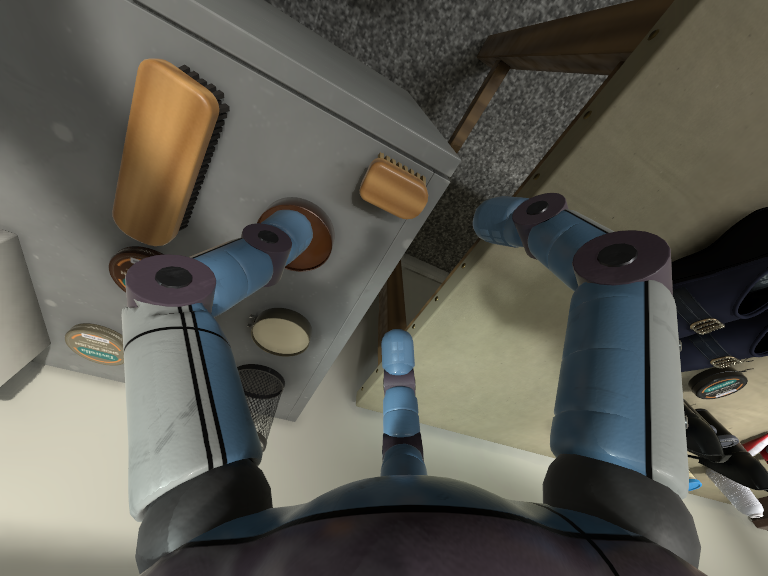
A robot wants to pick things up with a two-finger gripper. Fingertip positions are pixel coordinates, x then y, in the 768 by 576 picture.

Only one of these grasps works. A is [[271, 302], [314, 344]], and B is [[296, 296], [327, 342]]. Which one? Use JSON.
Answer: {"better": "A", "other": "slips"}

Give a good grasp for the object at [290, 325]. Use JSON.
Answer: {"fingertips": [[246, 317], [314, 338]]}

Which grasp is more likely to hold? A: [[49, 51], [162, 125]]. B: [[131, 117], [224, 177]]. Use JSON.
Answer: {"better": "B", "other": "finger_hits_object"}

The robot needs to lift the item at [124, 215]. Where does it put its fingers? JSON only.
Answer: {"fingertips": [[123, 136], [224, 187]]}

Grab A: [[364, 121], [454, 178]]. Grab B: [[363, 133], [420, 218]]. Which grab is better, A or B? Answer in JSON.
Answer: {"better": "B", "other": "slips"}

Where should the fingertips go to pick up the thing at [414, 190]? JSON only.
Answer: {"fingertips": [[349, 154], [431, 209]]}

